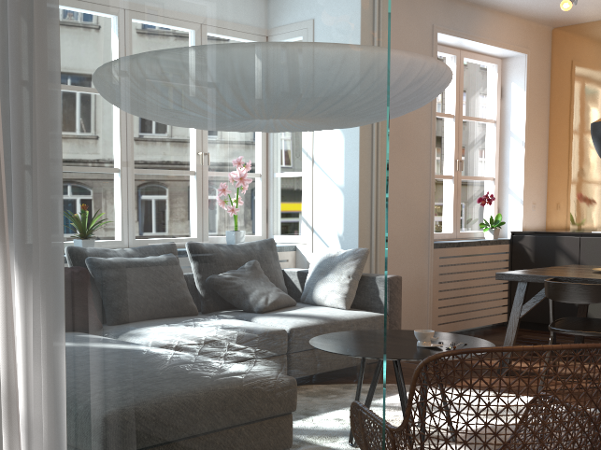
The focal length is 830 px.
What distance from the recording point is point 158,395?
2176mm

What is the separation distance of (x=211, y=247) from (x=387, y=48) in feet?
2.17

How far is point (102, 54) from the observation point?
2.32m

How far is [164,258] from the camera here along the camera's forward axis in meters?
2.15

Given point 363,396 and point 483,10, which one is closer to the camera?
point 363,396

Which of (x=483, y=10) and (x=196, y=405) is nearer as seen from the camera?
(x=196, y=405)

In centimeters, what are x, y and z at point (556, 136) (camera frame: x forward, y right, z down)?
(816, 242, -83)

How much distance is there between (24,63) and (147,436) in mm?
1150

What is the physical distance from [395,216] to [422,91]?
3.31m

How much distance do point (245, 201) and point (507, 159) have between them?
21.0 ft

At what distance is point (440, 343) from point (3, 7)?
241 centimetres

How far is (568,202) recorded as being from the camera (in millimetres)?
8082

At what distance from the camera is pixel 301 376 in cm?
182

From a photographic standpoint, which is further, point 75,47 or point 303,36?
point 75,47

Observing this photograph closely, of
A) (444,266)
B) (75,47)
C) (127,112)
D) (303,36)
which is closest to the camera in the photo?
(303,36)

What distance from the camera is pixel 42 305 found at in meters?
2.31

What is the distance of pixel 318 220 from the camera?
1.78 meters

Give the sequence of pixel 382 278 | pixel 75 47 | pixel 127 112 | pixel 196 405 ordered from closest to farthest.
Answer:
pixel 382 278
pixel 196 405
pixel 127 112
pixel 75 47

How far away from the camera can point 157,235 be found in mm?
2164

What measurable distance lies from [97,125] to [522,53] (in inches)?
243

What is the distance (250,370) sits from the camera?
193 centimetres

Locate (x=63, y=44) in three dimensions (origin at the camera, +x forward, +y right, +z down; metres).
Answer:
(2.46, -0.71, -0.54)

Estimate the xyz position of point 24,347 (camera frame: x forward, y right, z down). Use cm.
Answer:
(244, -84, 37)
